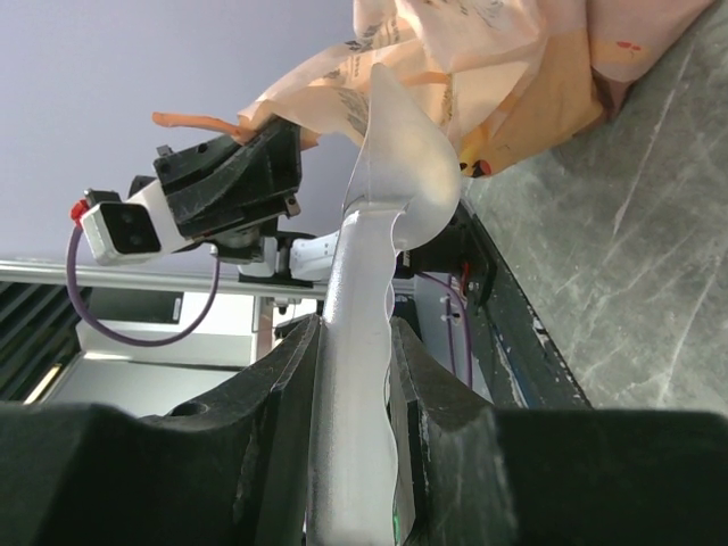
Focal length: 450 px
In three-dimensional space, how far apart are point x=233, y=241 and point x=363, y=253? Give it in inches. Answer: Roughly 13 in.
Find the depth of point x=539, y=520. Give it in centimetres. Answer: I'd say 3 cm.
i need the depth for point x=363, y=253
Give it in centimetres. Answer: Looks like 15 cm.
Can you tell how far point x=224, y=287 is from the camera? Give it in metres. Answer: Maybe 0.81 m.
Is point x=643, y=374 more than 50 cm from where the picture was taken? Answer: no
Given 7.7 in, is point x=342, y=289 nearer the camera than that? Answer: yes
